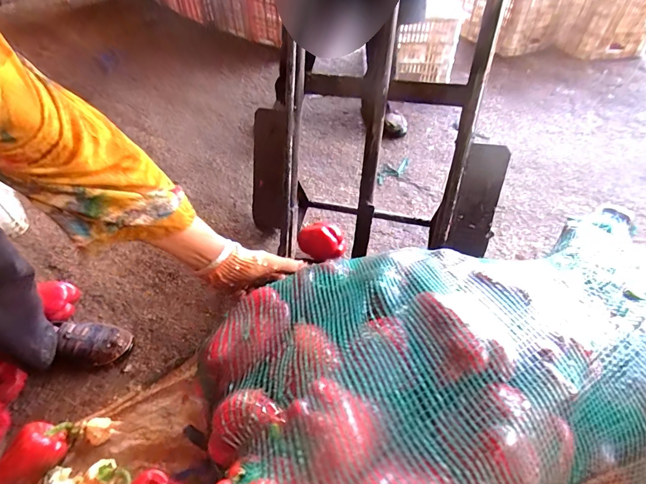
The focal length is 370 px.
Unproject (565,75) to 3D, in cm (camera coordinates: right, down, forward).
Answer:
(123.1, -84.6, 188.4)

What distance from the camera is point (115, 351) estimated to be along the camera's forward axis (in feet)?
2.50

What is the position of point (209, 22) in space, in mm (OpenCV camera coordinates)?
(-620, -1199, 2030)

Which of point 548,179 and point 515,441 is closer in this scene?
point 515,441

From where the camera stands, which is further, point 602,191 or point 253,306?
point 602,191

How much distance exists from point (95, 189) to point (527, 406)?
428 mm

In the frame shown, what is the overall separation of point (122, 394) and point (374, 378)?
0.62 m

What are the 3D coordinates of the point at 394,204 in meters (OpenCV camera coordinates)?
(0.219, -0.115, 1.143)

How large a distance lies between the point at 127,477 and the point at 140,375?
0.616ft

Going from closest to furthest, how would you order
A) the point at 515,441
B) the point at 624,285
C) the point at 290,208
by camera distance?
the point at 515,441
the point at 624,285
the point at 290,208

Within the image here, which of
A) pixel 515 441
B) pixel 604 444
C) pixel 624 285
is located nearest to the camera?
pixel 515 441

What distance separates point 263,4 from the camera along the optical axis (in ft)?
5.77

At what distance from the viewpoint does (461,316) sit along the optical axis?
361 mm

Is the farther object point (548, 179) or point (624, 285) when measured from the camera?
point (548, 179)

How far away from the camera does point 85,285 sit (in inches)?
36.43

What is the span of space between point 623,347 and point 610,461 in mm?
117

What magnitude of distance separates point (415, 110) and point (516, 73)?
26.11 inches

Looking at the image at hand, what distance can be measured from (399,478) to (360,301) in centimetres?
17.9

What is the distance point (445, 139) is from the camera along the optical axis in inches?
54.01

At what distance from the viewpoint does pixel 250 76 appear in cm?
171.1

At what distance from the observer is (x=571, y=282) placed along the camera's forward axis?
1.457 feet

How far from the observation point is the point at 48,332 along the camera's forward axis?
2.416ft

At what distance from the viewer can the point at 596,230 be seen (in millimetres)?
613
